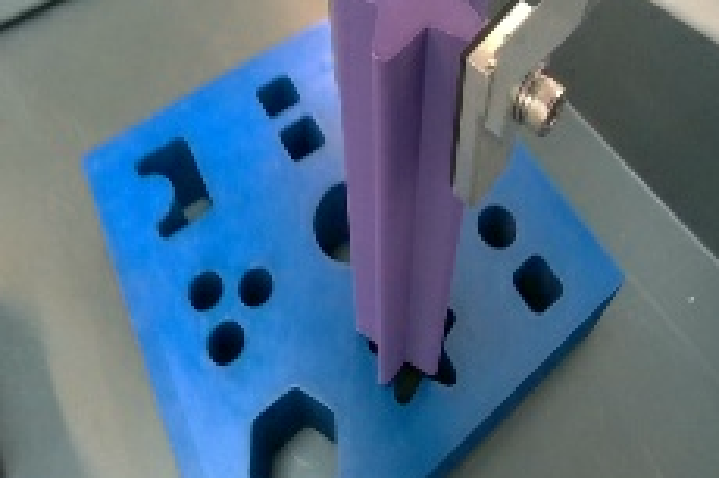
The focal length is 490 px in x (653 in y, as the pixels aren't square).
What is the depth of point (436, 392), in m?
0.236
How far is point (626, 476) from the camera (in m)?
0.267
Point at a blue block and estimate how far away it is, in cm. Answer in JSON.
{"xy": [220, 210], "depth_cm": 27.6}
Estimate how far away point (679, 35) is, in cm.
30.3
